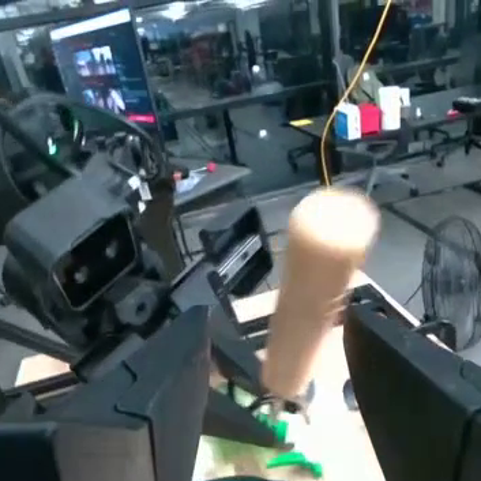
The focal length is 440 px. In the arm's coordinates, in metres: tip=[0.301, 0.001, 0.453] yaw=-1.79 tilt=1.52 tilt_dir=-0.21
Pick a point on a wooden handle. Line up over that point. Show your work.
Wooden handle: at (314, 295)
Spot straight below the gripper: (284, 319)
Offset right in the image: about 0.008 m
Offset up in the image: about -0.004 m
Image right, in the arm's axes = (cos(yaw), sin(yaw)) = (cos(-1.79), sin(-1.79)) = (-0.217, -0.976)
Image up, in the arm's axes = (-sin(yaw), cos(yaw)) = (0.976, -0.217)
Move = offset right * image right + offset up * image up = 0.008 * (-0.217, -0.976) + (-0.004) * (0.976, -0.217) = (-0.006, -0.007) m
New position = tip + move = (0.301, 0.001) + (-0.006, -0.007) = (0.295, -0.006) m
Distance to move = sqrt((-0.006)^2 + (-0.007)^2) = 0.009 m
Lined up already (within 0.02 m)? 0.009 < 0.02, so yes
